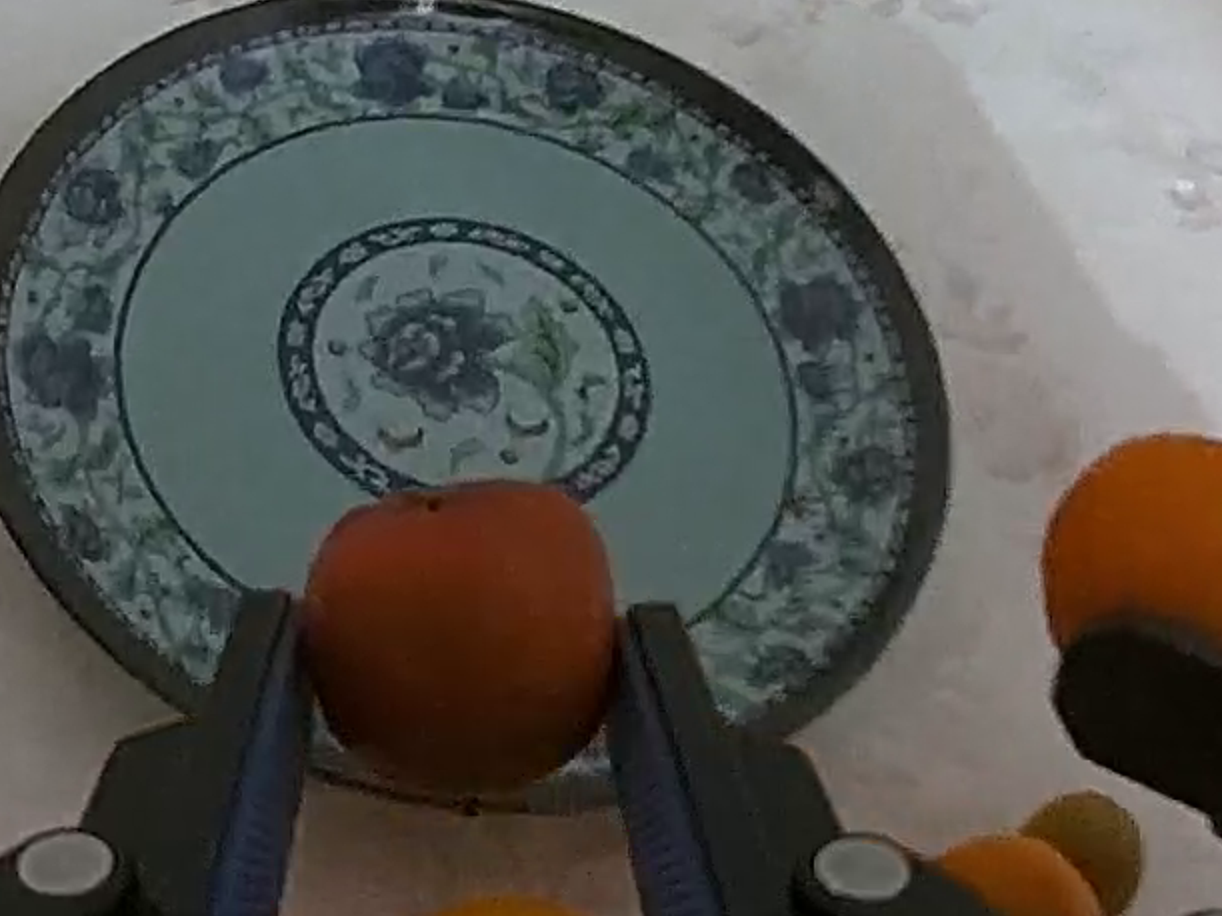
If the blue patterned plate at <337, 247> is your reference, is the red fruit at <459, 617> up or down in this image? down
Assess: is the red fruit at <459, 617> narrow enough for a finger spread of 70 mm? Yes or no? yes
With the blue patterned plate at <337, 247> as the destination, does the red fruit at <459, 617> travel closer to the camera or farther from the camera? farther
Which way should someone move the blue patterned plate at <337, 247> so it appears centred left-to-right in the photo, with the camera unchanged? right
